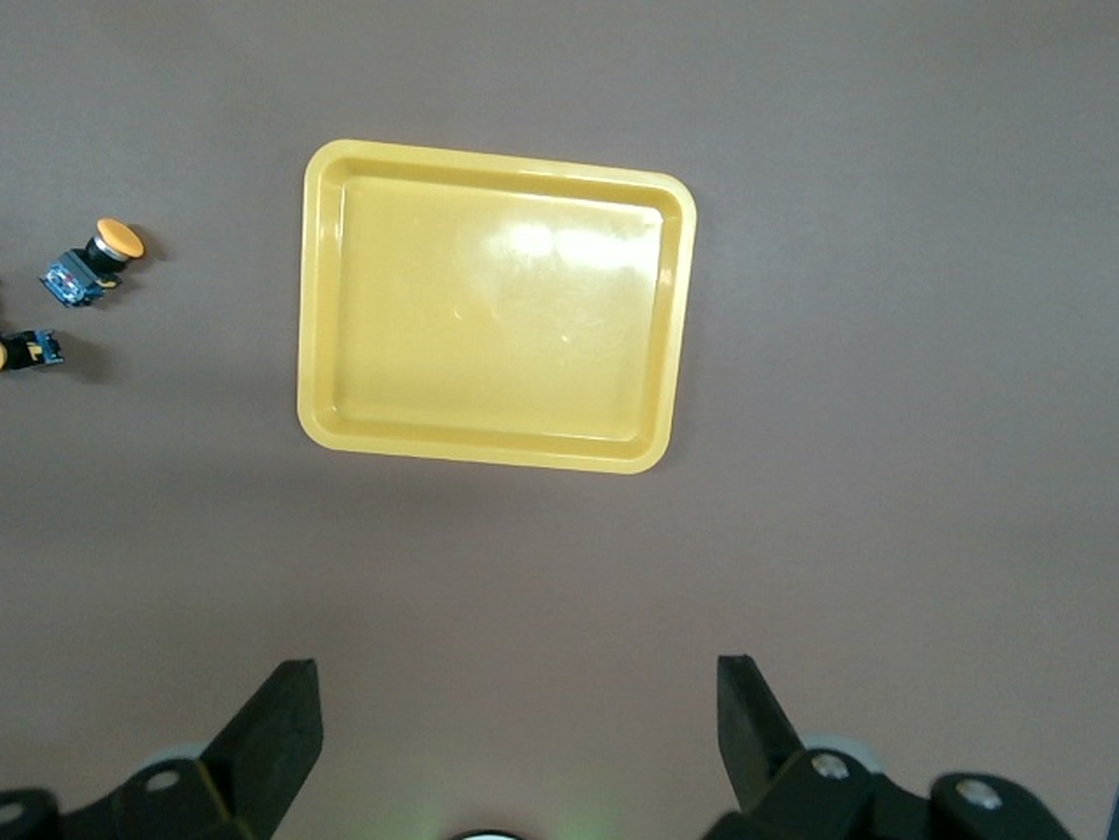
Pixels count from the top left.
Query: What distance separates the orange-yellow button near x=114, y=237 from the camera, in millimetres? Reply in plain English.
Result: The camera sees the orange-yellow button near x=114, y=237 at a depth of 562mm.
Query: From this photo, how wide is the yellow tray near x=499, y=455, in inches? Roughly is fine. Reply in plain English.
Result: The width across the yellow tray near x=499, y=455 works out to 13in.
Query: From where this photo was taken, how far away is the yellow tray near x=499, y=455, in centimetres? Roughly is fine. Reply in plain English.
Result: In this image, the depth of the yellow tray near x=499, y=455 is roughly 61cm.
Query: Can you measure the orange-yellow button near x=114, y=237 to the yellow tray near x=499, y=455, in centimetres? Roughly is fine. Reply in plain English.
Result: The yellow tray near x=499, y=455 lies at a distance from the orange-yellow button near x=114, y=237 of about 37cm.
